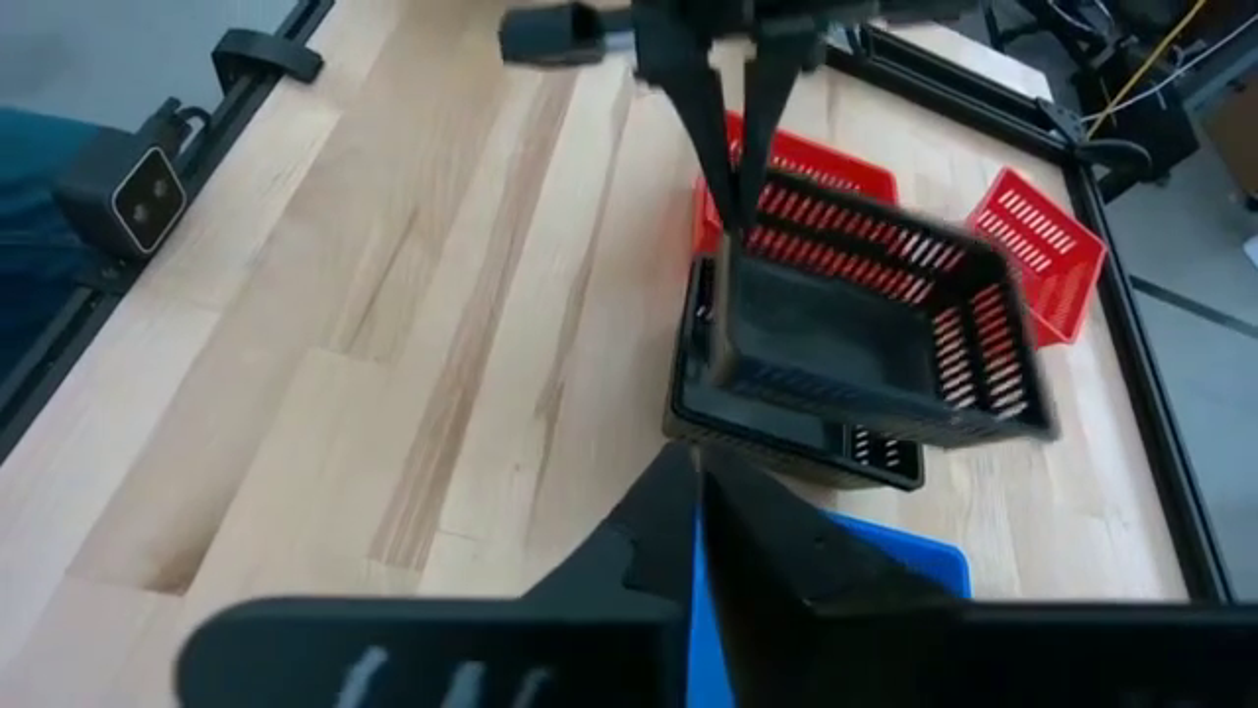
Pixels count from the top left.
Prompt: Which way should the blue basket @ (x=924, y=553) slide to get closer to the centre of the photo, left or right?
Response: left

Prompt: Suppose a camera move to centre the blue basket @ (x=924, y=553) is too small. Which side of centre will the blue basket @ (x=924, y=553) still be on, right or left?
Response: right

